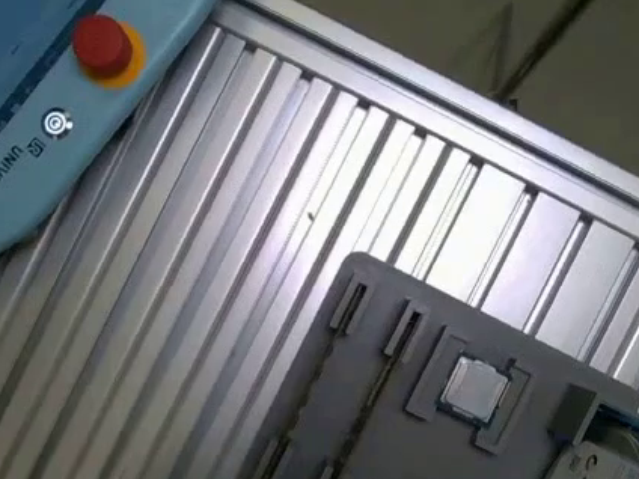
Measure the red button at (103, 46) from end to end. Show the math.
Physical span ≈ 3.0 cm
Opposite edges: (73, 46), (131, 46)
Apparent span = 131 - 73 = 58 px
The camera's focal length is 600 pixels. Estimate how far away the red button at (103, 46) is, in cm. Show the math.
Distance = focal length · physical span / apparent span = 600 · 3.0 / 58 = 31.0 cm
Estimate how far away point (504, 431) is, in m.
0.358
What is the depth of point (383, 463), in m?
0.367
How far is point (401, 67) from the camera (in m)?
0.370
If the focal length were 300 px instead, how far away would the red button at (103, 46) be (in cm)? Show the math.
Distance = focal length · physical span / apparent span = 300 · 3.0 / 58 = 15.5 cm
